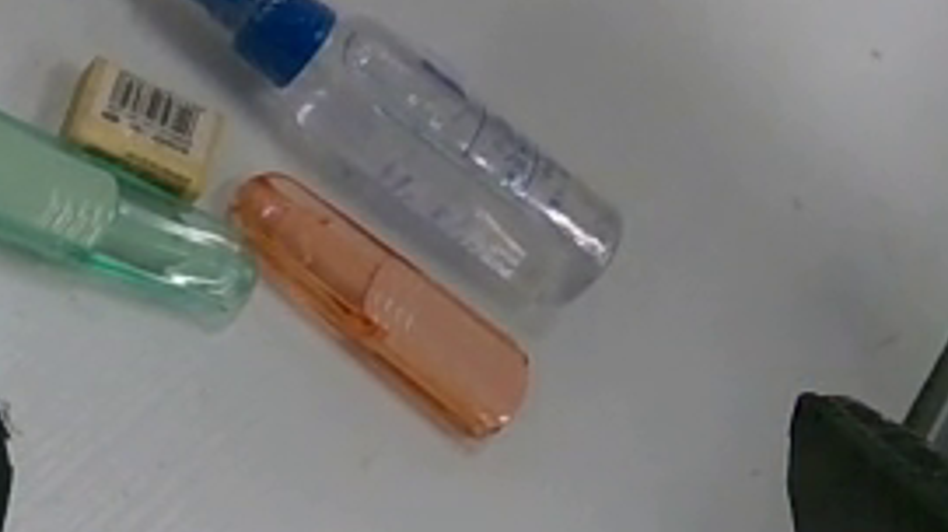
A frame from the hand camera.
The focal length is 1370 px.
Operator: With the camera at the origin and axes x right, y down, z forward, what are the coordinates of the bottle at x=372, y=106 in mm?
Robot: (-16, -40, 323)
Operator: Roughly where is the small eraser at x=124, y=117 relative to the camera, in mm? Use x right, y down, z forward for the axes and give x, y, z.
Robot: (-69, -35, 300)
